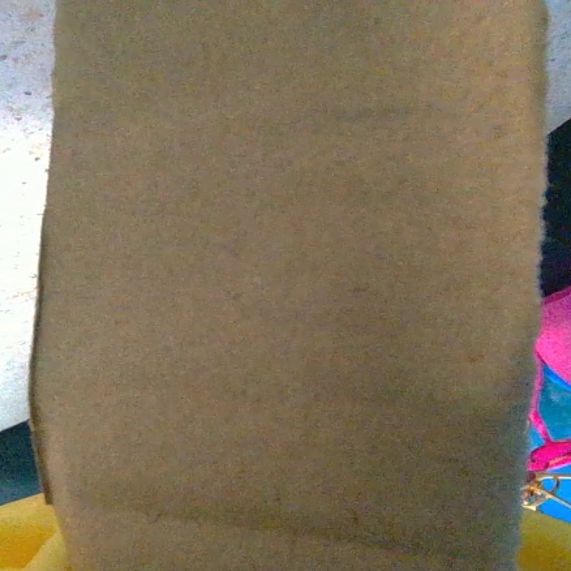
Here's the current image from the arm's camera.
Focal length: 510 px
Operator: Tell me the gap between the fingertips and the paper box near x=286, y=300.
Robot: 52 millimetres
